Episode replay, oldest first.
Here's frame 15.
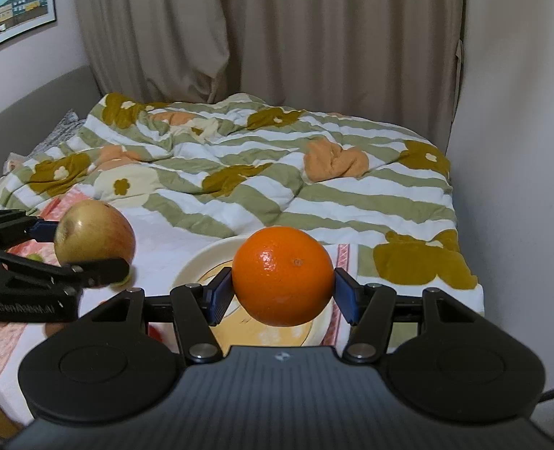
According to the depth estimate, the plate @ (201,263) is 35.6 centimetres from the camera.
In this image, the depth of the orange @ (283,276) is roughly 11.9 centimetres.
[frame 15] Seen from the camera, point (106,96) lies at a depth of 103.2 centimetres.
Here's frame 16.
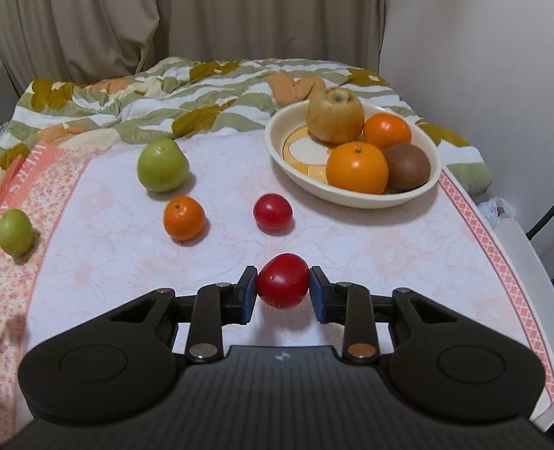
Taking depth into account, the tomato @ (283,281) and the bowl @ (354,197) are 11.2 centimetres apart.
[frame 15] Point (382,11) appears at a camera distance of 83.1 centimetres.
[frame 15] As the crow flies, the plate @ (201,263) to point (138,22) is 145.5 centimetres.
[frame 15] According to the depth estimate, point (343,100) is 121.4 centimetres from the camera.
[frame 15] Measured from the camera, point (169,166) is 88.0 centimetres away.
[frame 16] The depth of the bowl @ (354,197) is 21.3 centimetres.
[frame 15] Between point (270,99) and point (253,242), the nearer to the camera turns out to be point (253,242).
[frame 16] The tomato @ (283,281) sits 13.2 centimetres from the camera.
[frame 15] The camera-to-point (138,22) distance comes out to 100.6 centimetres.
